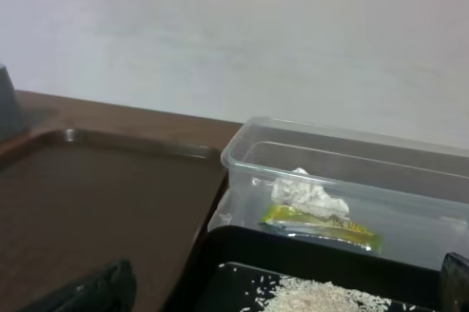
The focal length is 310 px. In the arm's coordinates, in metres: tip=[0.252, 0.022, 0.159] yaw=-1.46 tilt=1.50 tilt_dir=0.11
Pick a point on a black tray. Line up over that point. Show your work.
Black tray: at (217, 257)
Spot straight below the gripper: below the image
Gap right in the image ~ -0.051 m
Gap up in the image ~ 0.155 m
Image right, in the arm's axes = (cos(yaw), sin(yaw)) = (cos(-1.46), sin(-1.46)) = (0.111, -0.994)
Image up, in the arm's axes = (-sin(yaw), cos(yaw)) = (0.994, 0.111)
Move = gap right * image right + gap up * image up = -0.051 * (0.111, -0.994) + 0.155 * (0.994, 0.111) = (0.148, 0.068) m
Goal = tip + move = (0.252, 0.022) + (0.148, 0.068) = (0.400, 0.090) m
Length of the move = sqrt(0.148**2 + 0.068**2) = 0.163 m
Lined up before moving (within 0.02 m)? 0.163 >= 0.02, so no
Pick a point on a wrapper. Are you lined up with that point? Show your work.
Wrapper: at (322, 221)
Spot straight below the gripper: below the image
Gap right in the image ~ 0.055 m
Gap up in the image ~ 0.209 m
Image right, in the arm's axes = (cos(yaw), sin(yaw)) = (cos(-1.46), sin(-1.46)) = (0.111, -0.994)
Image up, in the arm's axes = (-sin(yaw), cos(yaw)) = (0.994, 0.111)
Move = gap right * image right + gap up * image up = 0.055 * (0.111, -0.994) + 0.209 * (0.994, 0.111) = (0.214, -0.031) m
Goal = tip + move = (0.252, 0.022) + (0.214, -0.031) = (0.466, -0.009) m
Length of the move = sqrt(0.214**2 + (-0.031)**2) = 0.216 m
Lined up (within 0.02 m)? 0.216 >= 0.02, so no
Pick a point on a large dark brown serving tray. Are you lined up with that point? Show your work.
Large dark brown serving tray: at (93, 201)
Spot straight below the gripper: below the image
Gap right in the image ~ -0.218 m
Gap up in the image ~ 0.240 m
Image right, in the arm's axes = (cos(yaw), sin(yaw)) = (cos(-1.46), sin(-1.46)) = (0.111, -0.994)
Image up, in the arm's axes = (-sin(yaw), cos(yaw)) = (0.994, 0.111)
Move = gap right * image right + gap up * image up = -0.218 * (0.111, -0.994) + 0.240 * (0.994, 0.111) = (0.214, 0.243) m
Goal = tip + move = (0.252, 0.022) + (0.214, 0.243) = (0.466, 0.265) m
Length of the move = sqrt(0.214**2 + 0.243**2) = 0.324 m
Lined up (within 0.02 m)? 0.324 >= 0.02, so no
